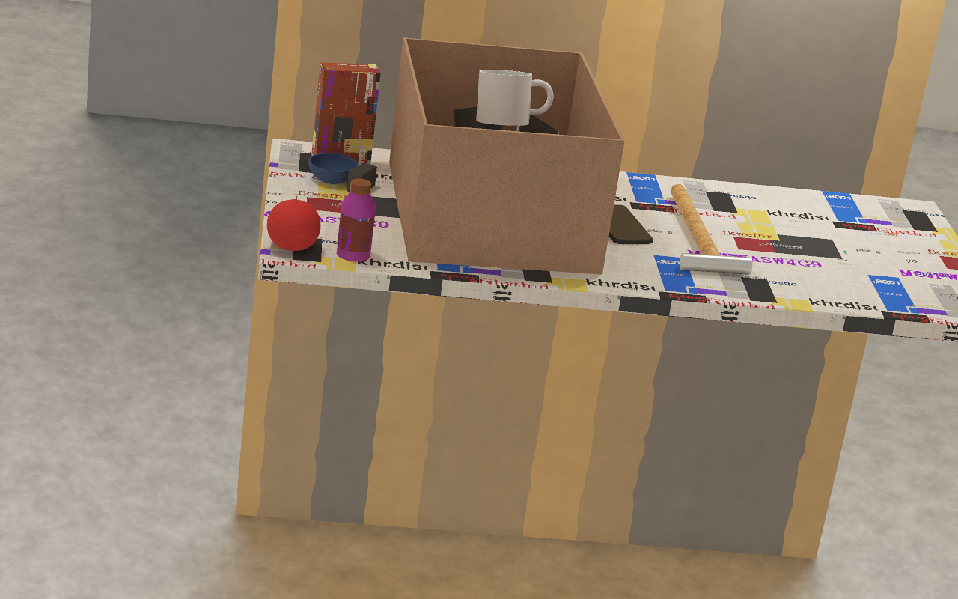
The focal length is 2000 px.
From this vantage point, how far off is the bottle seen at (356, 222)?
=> The bottle seen at (356, 222) sits about 2.96 m away.
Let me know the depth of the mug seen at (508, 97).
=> I'd estimate 3.14 m.
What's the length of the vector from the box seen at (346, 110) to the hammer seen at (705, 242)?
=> Best guess: 0.62 m.
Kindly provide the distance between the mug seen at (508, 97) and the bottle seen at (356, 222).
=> My estimate is 0.35 m.
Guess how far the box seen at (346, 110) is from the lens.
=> It's roughly 3.26 m from the lens.
